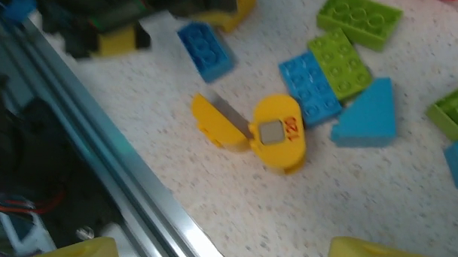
On which side of the blue lego at (366, 125) do the gripper's jaws appear in the photo, left or right?
Left
Does the straight-line distance between the gripper's fingertips and the blue brick at (212, 58) exceed 50 centimetres? Return a boolean.
False
Which way does the blue brick at (212, 58) have to go in the picture to reach the blue lego at (366, 125)? Up or down?
Down
